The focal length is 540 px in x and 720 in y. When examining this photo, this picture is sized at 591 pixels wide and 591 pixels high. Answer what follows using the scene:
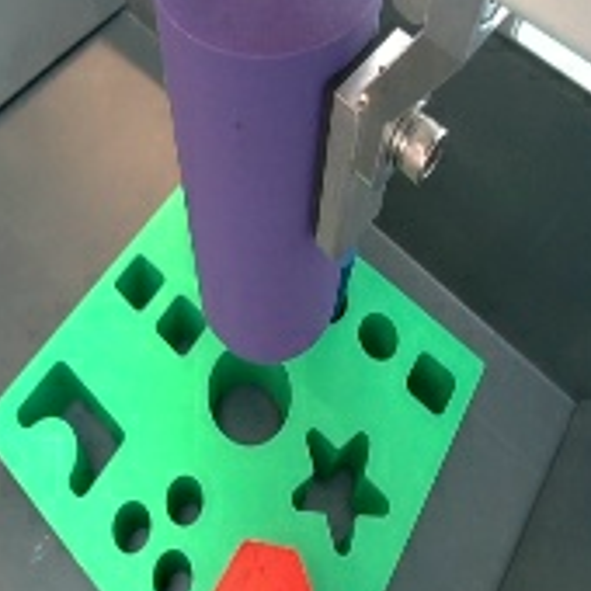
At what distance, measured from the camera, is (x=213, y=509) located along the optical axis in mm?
315

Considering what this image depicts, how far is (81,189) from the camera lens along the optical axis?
44.8 cm

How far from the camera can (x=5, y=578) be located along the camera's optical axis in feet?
1.087

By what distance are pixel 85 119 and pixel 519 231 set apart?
1.211 feet

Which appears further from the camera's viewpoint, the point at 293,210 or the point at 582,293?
the point at 582,293

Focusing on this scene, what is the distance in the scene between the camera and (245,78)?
0.357 feet

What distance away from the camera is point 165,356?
346 millimetres

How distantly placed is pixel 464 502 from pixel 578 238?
0.150 metres

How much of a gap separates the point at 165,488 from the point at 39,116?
0.306m

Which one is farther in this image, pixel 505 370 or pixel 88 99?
pixel 88 99

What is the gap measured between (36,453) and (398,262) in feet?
0.952

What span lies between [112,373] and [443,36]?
28.7cm

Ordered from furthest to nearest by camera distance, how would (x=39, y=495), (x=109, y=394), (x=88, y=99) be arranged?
(x=88, y=99) > (x=109, y=394) > (x=39, y=495)

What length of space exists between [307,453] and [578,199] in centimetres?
20.4

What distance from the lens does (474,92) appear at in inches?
14.05

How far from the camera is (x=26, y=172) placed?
0.449m

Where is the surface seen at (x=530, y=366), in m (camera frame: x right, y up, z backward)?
(0.176, -0.040, -0.431)

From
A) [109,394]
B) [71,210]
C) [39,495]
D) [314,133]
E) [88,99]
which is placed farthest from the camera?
[88,99]

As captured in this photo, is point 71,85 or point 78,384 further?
point 71,85

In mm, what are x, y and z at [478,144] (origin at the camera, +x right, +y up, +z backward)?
(121, 76, -372)

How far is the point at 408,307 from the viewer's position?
1.250 ft

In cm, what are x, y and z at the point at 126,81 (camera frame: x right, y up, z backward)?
(-16.2, 15.5, -50.0)

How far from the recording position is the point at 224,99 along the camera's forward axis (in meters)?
0.114
